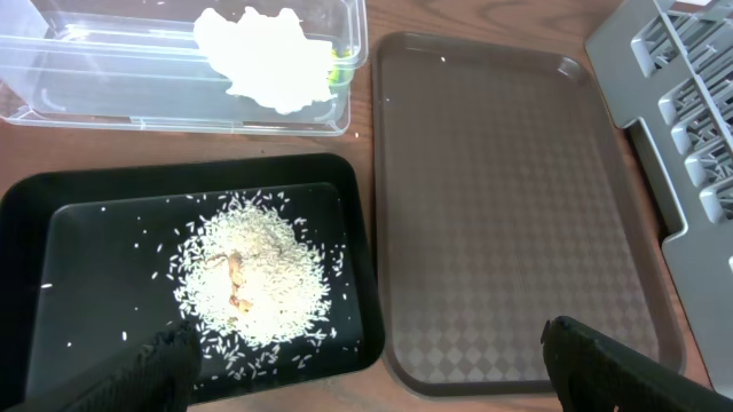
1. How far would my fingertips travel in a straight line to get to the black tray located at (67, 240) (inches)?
12.9 inches.
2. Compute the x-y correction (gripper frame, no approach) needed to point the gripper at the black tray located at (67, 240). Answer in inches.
Left: 9.9 inches, then down: 3.5 inches.
